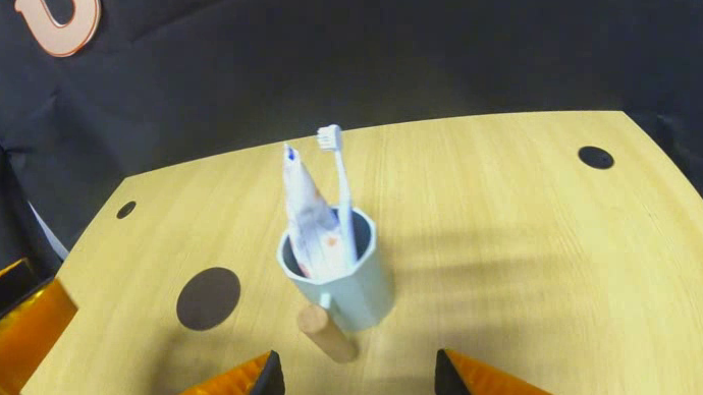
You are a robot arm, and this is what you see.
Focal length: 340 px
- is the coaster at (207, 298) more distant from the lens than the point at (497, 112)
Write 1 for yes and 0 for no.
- 0
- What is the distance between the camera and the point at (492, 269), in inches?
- around 11.4 in
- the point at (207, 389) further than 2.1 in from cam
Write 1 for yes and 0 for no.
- 1
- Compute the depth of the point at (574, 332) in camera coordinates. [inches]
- around 8.3 in
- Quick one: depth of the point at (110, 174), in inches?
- around 27.7 in
